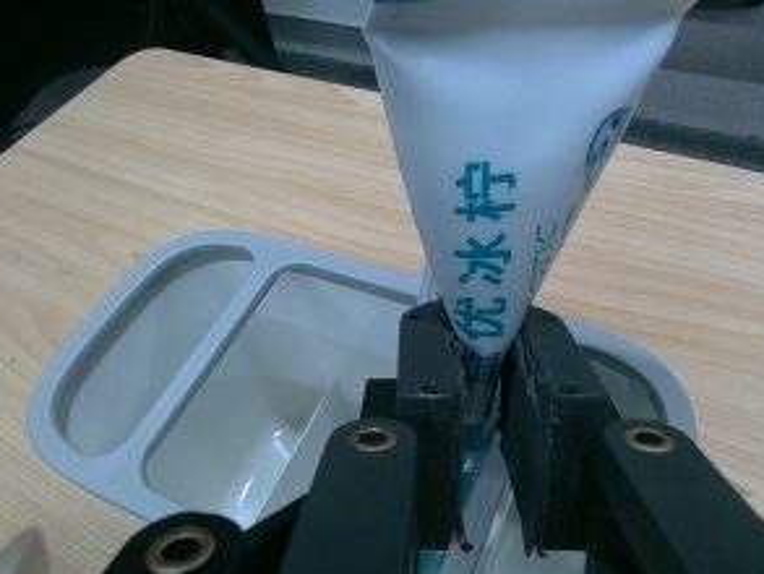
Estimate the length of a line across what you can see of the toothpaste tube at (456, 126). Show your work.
True span ≈ 2.9 cm
Endpoints: (381, 88), (587, 195)
Span in the image = √((587 - 381)² + (195 - 88)²) = 232 px
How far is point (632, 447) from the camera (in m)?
0.068
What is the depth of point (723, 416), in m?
0.237
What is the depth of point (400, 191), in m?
0.334
